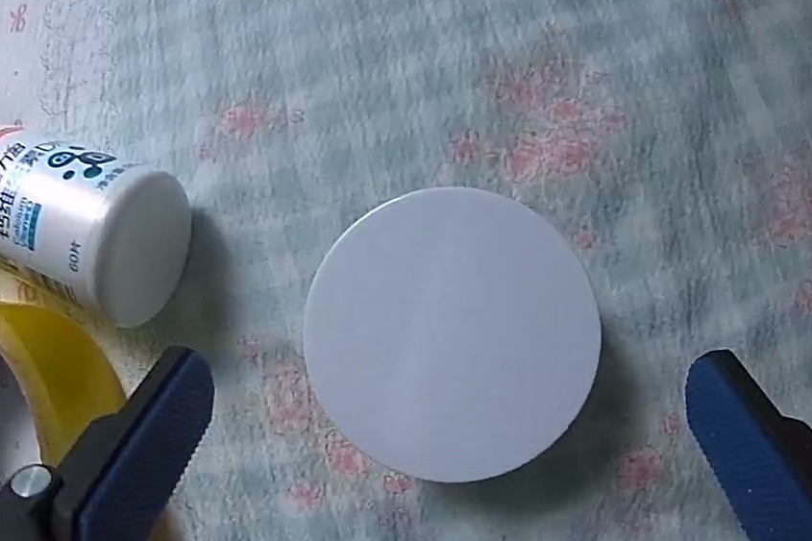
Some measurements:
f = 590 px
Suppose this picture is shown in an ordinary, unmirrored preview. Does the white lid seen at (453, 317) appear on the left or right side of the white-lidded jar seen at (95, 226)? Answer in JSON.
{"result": "right"}
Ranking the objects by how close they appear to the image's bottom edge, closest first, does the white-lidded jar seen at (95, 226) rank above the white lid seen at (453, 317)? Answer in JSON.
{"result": "no"}
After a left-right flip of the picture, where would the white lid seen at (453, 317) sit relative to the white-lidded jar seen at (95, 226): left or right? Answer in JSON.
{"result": "left"}
